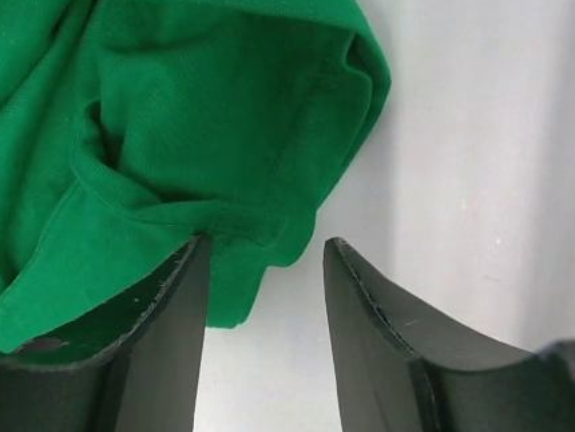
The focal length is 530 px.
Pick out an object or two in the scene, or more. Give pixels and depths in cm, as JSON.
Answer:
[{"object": "green cloth", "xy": [182, 94], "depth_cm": 15.4}]

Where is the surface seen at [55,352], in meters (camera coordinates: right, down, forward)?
(-0.032, 0.019, 0.071)

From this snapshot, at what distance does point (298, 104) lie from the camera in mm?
162

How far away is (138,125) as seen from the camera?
0.517 ft

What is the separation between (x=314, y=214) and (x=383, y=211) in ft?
0.074

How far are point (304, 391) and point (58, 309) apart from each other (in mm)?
94

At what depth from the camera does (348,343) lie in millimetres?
104

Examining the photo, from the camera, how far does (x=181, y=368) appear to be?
0.341 feet

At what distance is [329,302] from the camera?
0.136m

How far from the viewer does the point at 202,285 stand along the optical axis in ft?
0.437

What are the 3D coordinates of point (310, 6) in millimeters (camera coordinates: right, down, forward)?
(6, -54, 133)

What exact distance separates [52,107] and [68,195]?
0.030 m

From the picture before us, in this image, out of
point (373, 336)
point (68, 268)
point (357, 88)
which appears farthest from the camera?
point (68, 268)

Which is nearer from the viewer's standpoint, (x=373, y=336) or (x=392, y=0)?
(x=373, y=336)

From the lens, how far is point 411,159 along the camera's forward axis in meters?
0.167

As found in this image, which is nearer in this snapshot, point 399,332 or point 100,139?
point 399,332

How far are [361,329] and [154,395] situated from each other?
3.5 cm

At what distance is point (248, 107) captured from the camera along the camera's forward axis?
0.161 meters
